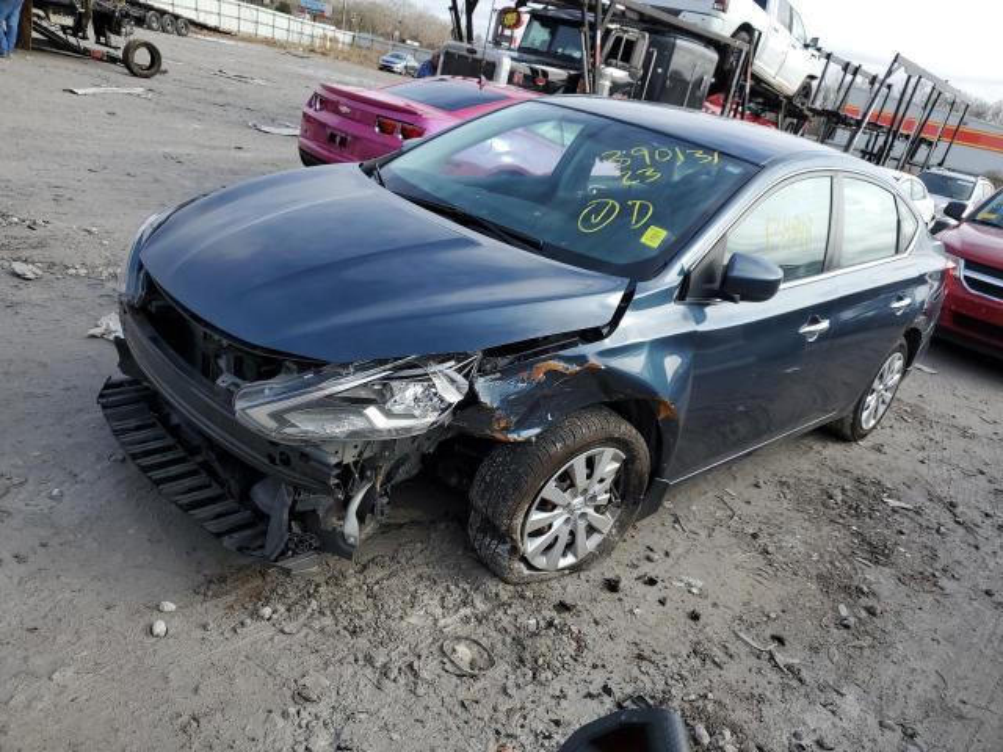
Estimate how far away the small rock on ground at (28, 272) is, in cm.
478.9
